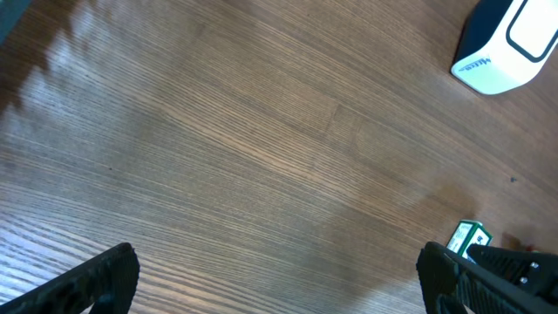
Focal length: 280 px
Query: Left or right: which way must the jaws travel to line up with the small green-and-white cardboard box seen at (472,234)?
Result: The small green-and-white cardboard box seen at (472,234)? right.
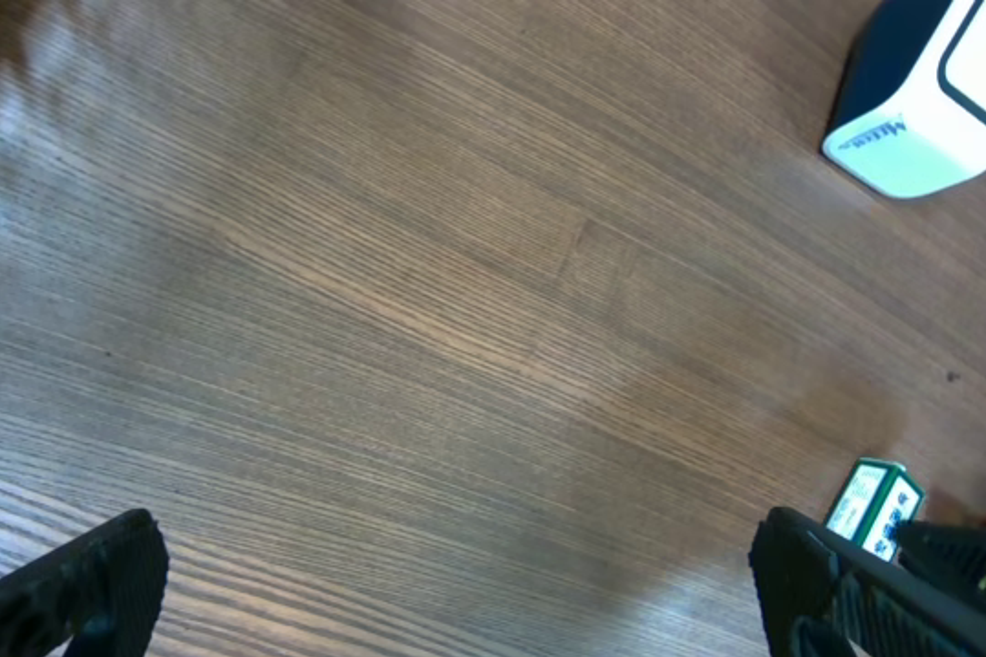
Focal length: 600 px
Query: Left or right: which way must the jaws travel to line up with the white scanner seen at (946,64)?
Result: The white scanner seen at (946,64)? right.
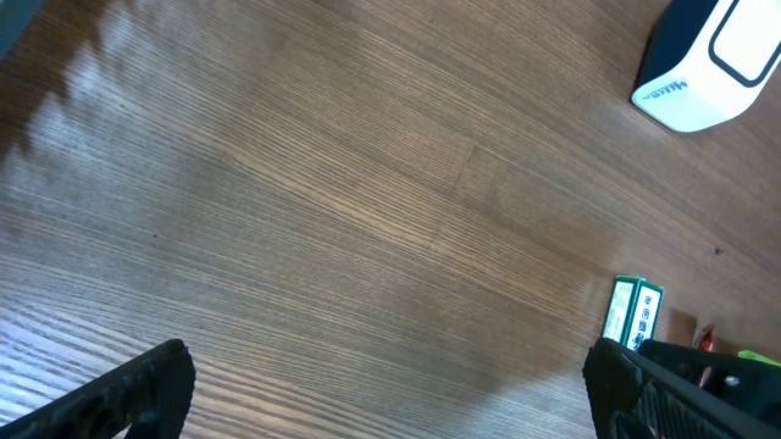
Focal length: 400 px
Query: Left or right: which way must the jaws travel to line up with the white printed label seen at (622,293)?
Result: The white printed label seen at (622,293)? right.
